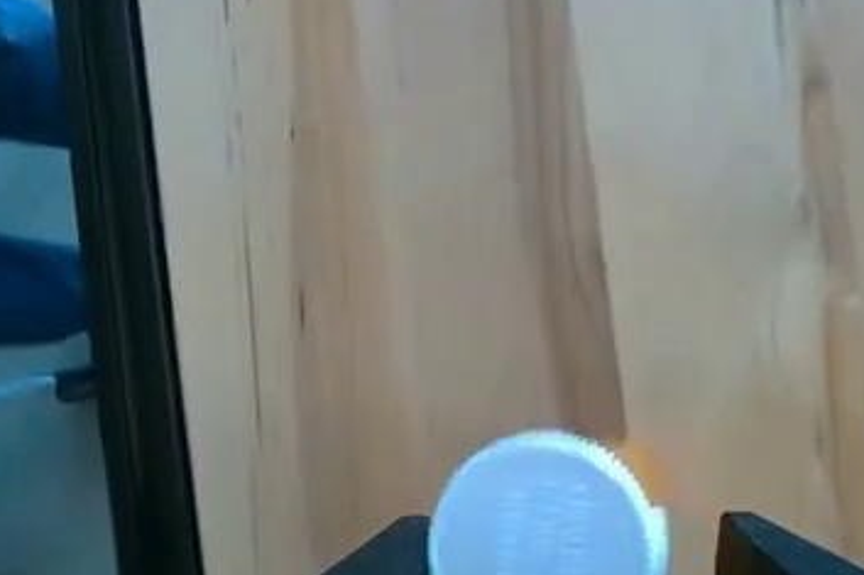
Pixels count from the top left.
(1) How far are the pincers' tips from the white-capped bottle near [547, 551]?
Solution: 2.1 centimetres
